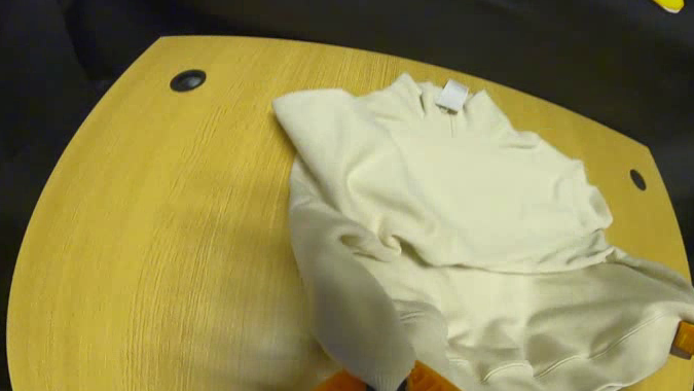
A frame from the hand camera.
**The surface at (x=490, y=140) is how far from the camera? Reply in plain English.**
The distance between the camera and the surface at (x=490, y=140) comes out to 34.4 cm.

**please estimate depth for the surface at (x=285, y=175)
Reply in plain English.**
The surface at (x=285, y=175) has a depth from the camera of 29.9 cm.

**Camera-to-surface at (x=586, y=126) range? Reply in plain English.**
From the lens, the surface at (x=586, y=126) is about 42.8 cm away.

**Which is nearest the camera out of the surface at (x=147, y=305) and the surface at (x=123, y=206)? Reply in plain English.**
Between the surface at (x=147, y=305) and the surface at (x=123, y=206), the one closer to the camera is the surface at (x=147, y=305).

**Distance, the surface at (x=296, y=341) to the surface at (x=241, y=162)? Reply in plain English.**
The distance from the surface at (x=296, y=341) to the surface at (x=241, y=162) is 18.8 cm.

**Tell me how far into the scene the surface at (x=241, y=162) sits, measured from the camera. Reply in plain English.**
The camera depth at the surface at (x=241, y=162) is 30.2 cm.

